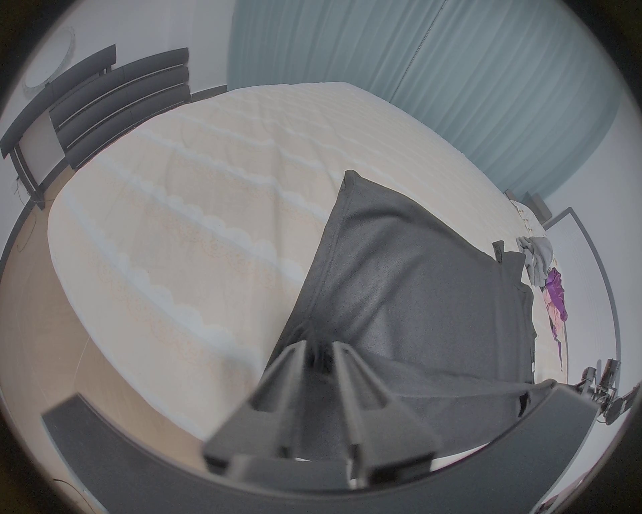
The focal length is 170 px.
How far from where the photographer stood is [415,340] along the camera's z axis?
14.5cm

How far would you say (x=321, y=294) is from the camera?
141mm

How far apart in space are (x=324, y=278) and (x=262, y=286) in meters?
0.051

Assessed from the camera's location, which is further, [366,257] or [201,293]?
[366,257]

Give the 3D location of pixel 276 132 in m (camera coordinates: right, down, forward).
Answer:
(-0.073, -0.208, 0.247)

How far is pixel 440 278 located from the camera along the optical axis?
0.192m

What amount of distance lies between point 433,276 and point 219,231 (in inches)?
9.42

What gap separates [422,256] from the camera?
7.76 inches

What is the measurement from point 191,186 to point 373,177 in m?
0.251

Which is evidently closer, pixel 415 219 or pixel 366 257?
pixel 366 257

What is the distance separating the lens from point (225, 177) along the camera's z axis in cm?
17.3

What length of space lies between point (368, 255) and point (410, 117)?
1102mm

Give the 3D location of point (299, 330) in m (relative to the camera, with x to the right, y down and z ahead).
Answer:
(-0.016, 0.055, 0.123)

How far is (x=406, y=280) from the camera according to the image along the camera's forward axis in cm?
17.3

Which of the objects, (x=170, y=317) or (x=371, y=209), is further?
(x=371, y=209)

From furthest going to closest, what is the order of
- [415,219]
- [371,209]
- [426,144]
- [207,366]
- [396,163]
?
[426,144] → [396,163] → [415,219] → [371,209] → [207,366]

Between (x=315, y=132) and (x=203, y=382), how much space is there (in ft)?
1.246

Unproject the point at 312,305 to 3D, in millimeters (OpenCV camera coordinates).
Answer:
(-7, 38, 135)

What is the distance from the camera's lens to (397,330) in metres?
0.144

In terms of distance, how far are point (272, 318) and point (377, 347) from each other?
0.090 metres

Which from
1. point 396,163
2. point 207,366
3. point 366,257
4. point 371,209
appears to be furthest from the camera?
point 396,163

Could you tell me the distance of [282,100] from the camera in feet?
1.103

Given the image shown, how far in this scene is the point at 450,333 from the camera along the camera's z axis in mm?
162
